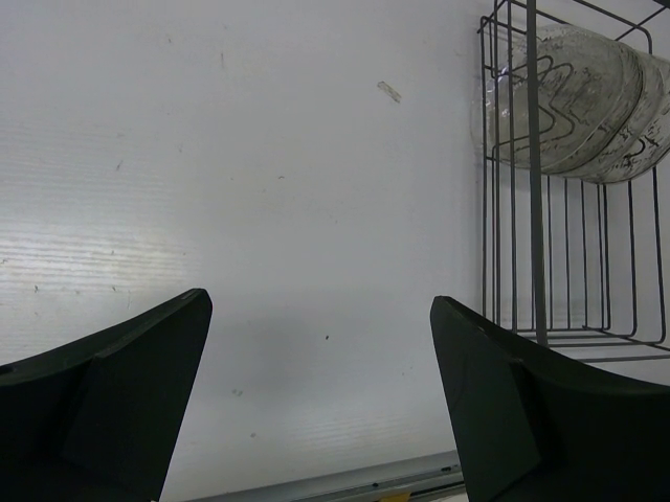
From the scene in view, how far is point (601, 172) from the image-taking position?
17.04 inches

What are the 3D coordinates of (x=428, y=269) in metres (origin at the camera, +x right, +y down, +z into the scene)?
(0.100, 0.015, 0.439)

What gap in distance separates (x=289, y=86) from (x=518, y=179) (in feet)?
0.968

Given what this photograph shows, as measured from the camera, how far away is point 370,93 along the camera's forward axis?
42.8cm

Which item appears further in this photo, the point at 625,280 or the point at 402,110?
the point at 625,280

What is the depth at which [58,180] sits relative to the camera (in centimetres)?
31.1

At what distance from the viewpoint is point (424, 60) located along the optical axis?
1.507ft

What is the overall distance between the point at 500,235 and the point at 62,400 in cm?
47.7

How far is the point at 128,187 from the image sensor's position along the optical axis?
329 millimetres

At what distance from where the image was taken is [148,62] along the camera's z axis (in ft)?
1.124

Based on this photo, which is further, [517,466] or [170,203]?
[170,203]

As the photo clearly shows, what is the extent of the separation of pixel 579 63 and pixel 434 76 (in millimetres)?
144

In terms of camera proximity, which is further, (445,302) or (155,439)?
(445,302)

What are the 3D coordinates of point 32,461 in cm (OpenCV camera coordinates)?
(-4.9, 3.4, 6.6)

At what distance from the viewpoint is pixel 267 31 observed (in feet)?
1.272

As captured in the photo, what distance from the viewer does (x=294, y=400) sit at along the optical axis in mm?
371

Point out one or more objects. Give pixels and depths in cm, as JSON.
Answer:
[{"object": "rack", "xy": [534, 209], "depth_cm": 36.9}]

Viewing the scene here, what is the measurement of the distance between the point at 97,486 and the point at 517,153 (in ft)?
1.489
